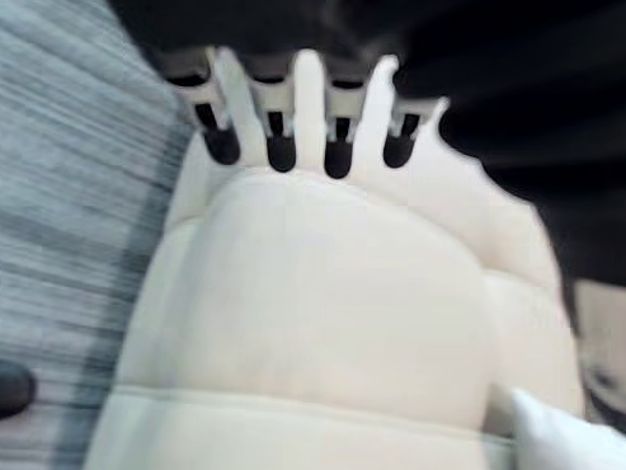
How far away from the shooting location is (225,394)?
25.6cm

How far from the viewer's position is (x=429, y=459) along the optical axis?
0.31 m

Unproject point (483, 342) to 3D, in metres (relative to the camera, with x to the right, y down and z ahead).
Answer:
(0.175, 0.111, 0.388)

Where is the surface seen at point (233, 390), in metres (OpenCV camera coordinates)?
(-0.052, 0.102, 0.256)

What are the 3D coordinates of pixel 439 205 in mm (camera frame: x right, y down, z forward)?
(134, -31, 400)

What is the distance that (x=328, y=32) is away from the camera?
0.08 m

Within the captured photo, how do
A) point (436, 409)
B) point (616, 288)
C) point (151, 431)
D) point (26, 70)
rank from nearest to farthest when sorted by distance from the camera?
point (616, 288), point (151, 431), point (436, 409), point (26, 70)

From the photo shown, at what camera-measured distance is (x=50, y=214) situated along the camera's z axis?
1.770 feet

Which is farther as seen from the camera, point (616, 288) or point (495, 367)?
point (495, 367)

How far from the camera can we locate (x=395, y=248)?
34.3cm

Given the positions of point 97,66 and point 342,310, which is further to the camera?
point 97,66

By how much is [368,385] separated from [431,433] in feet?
0.26

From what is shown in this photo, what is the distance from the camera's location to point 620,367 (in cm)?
16.7

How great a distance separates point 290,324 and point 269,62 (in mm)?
217

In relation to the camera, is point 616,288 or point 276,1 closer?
point 276,1

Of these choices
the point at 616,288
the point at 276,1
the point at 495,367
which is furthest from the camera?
the point at 495,367

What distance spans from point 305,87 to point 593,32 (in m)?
0.31

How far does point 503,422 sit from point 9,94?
72.4cm

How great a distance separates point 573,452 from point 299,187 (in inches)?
13.58

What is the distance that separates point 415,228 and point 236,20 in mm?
324

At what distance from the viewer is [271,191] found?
0.31 m

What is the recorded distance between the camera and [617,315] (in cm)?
14.4

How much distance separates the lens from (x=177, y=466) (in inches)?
9.56
